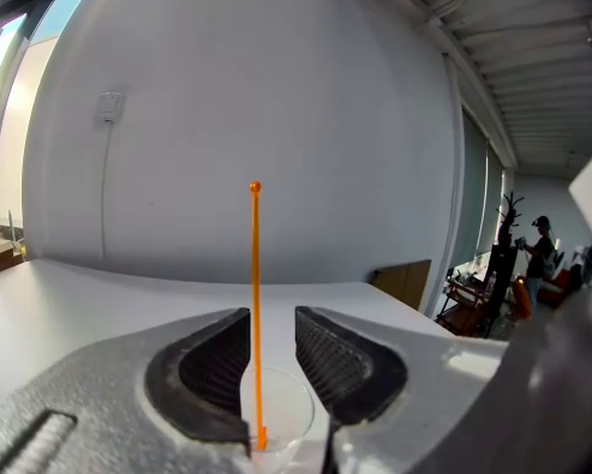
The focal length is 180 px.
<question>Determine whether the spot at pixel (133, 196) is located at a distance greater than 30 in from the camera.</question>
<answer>Nope</answer>
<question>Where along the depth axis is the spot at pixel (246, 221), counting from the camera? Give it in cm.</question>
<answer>Somewhere near 55.8 cm.</answer>
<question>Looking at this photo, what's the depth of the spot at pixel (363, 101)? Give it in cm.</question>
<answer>It's roughly 63.8 cm from the lens.</answer>
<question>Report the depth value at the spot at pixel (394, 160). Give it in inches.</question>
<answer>Maybe 30.5 in.</answer>
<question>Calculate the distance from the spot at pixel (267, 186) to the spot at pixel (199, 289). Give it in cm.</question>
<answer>I'd say 36.7 cm.</answer>
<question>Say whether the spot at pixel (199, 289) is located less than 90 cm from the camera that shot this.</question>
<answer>Yep</answer>
